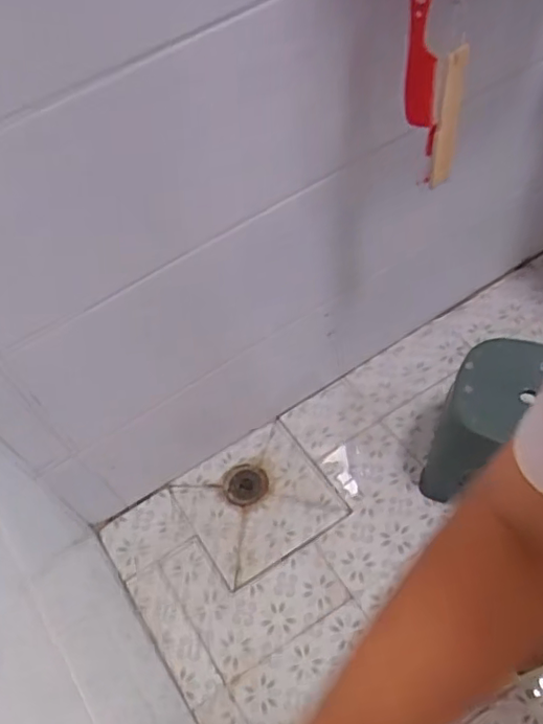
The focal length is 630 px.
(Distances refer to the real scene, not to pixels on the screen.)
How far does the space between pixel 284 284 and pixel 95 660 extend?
812mm

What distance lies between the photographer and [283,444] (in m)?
1.549

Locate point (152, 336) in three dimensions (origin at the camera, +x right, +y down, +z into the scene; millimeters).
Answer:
(-215, -44, 1162)

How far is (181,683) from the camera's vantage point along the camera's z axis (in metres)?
1.207

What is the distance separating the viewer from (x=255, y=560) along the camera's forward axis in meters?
1.377

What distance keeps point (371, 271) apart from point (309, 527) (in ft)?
1.932

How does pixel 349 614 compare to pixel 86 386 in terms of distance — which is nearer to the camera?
pixel 86 386

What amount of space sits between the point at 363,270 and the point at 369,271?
0.026 m

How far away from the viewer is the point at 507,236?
1.693 meters

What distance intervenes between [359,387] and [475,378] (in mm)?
433

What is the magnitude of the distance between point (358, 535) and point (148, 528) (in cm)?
48.9

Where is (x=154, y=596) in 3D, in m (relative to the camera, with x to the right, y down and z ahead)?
(-0.254, 0.511, 1.348)

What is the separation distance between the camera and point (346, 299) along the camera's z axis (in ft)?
4.711

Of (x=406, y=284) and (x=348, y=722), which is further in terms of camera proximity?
(x=406, y=284)

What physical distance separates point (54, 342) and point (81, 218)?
8.74 inches

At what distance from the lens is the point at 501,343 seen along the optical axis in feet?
4.109

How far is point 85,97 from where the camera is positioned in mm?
786

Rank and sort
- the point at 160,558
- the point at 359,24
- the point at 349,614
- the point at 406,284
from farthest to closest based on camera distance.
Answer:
the point at 406,284 > the point at 160,558 > the point at 349,614 > the point at 359,24

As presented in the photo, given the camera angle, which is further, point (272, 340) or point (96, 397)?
point (272, 340)

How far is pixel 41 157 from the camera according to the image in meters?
0.812

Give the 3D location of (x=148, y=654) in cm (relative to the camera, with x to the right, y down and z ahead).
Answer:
(-24.7, 58.4, 123.1)

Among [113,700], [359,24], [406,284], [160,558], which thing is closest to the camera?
[359,24]

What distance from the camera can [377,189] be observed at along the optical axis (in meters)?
1.254
